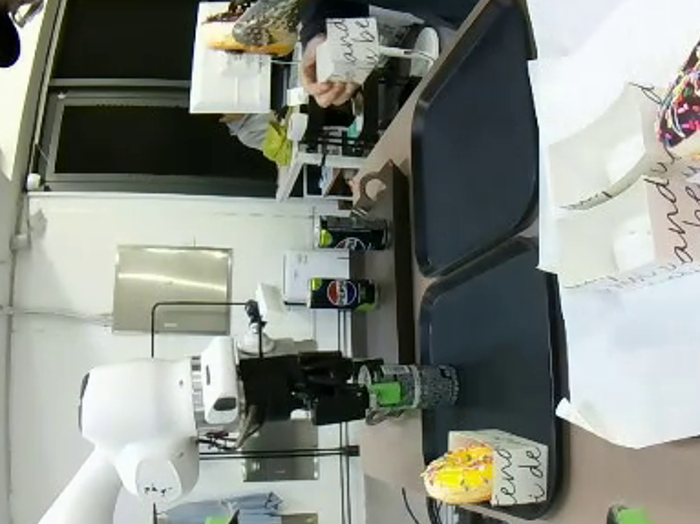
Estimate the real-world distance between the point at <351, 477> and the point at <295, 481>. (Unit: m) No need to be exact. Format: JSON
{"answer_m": 0.3}
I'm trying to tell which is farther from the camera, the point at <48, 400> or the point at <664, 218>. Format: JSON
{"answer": "point at <48, 400>"}
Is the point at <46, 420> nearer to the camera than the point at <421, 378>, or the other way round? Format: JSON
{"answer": "point at <421, 378>"}
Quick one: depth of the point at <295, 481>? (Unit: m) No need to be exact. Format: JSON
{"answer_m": 3.5}
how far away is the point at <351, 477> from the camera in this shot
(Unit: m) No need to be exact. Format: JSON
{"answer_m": 3.5}
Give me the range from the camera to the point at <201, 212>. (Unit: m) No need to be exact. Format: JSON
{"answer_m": 3.7}
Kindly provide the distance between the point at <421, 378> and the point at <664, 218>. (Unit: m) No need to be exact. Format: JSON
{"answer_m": 0.4}
